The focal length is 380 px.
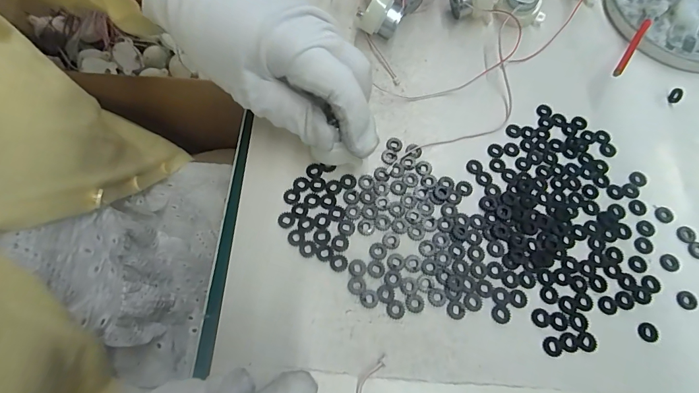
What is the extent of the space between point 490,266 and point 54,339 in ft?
0.82

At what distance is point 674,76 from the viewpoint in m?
0.29

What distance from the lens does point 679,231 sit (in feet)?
0.79

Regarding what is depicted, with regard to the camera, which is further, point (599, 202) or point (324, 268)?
point (599, 202)

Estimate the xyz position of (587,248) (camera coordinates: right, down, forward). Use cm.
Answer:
(14.9, 3.2, 23.6)

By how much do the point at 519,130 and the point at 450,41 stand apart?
0.308 feet

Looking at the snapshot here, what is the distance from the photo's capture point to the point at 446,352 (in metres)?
0.21

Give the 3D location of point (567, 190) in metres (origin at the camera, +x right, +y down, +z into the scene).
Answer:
(0.145, -0.004, 0.250)

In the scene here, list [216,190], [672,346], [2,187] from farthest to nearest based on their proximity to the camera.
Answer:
[216,190], [672,346], [2,187]

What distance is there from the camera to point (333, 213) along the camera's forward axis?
0.24m

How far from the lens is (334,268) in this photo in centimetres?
22.4

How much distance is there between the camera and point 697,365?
0.700 feet

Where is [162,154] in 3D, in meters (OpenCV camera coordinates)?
(-0.188, -0.042, 0.378)

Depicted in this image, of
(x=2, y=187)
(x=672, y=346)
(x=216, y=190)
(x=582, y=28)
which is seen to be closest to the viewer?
(x=2, y=187)

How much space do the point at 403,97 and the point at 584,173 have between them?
134mm

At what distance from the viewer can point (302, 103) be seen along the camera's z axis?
0.716ft

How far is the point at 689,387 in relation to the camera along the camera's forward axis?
0.685ft

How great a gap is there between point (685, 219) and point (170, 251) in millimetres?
393

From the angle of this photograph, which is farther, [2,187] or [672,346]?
[672,346]

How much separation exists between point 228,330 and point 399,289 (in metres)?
0.10

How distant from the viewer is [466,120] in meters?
0.27

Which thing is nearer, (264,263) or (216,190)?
(264,263)

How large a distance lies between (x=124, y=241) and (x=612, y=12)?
42.5 centimetres
